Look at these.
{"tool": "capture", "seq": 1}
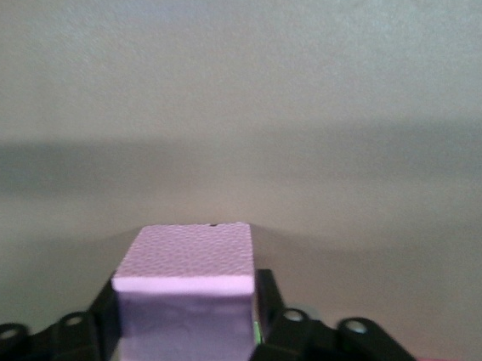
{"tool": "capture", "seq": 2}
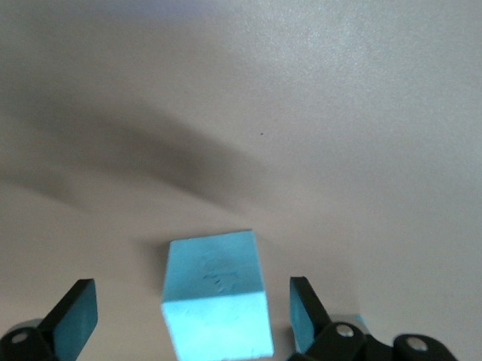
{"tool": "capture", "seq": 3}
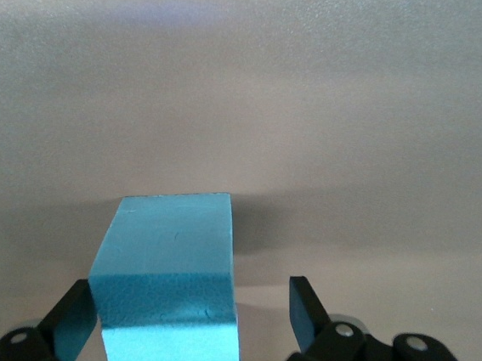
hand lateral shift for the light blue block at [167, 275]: left by 0.3 in
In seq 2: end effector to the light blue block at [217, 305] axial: 0.9 in
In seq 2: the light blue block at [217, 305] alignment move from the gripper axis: right by 0.5 in; down by 1.0 in
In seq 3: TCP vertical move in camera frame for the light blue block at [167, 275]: up
